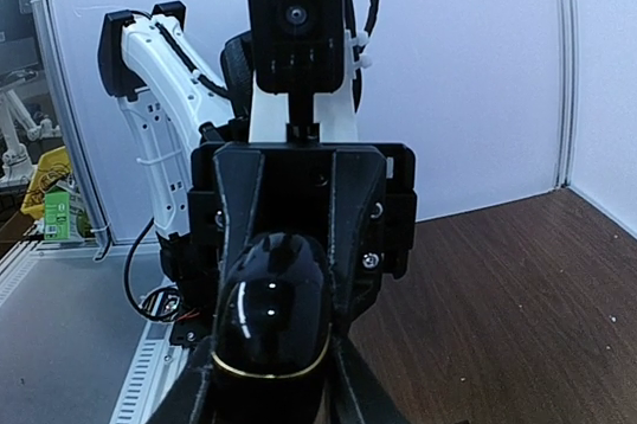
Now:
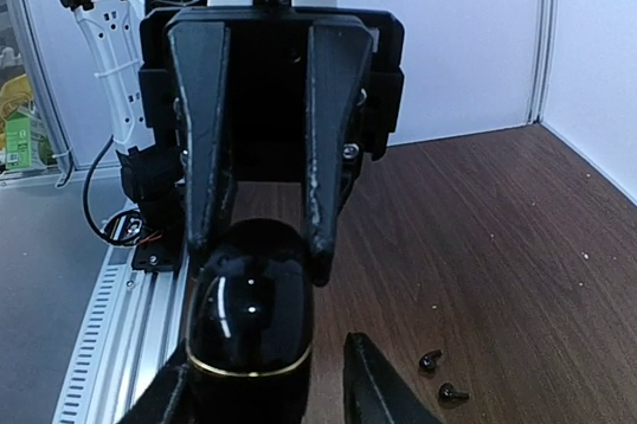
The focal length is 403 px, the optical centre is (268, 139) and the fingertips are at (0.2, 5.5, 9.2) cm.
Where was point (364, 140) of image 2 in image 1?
[384, 253]
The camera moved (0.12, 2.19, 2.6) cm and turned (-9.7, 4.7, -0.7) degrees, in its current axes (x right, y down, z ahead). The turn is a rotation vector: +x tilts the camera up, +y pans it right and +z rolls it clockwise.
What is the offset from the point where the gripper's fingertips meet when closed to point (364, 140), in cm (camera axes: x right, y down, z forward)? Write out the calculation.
Same point in image 1: (384, 253)
Lens distortion: too large to triangulate
Depth ≈ 15.9 cm
Right of the camera = (x - centre x) × depth / focal length = (364 - 268) × 15.9 / 403 = 3.8 cm
Down from the camera = (y - centre y) × depth / focal length = (140 - 139) × 15.9 / 403 = 0.0 cm
Offset = (right, down, depth) - fingertips = (3.8, 0.0, 15.9) - (0.2, 5.5, 9.2) = (3.6, -5.5, 6.7) cm
If I closed now, would that point be between the fingertips? no
